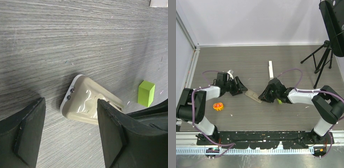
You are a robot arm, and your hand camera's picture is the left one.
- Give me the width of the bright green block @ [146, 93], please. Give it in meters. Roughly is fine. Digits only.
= 0.03
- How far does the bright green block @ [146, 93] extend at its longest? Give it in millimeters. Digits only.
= 55
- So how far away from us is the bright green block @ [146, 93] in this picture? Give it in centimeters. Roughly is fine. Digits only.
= 31
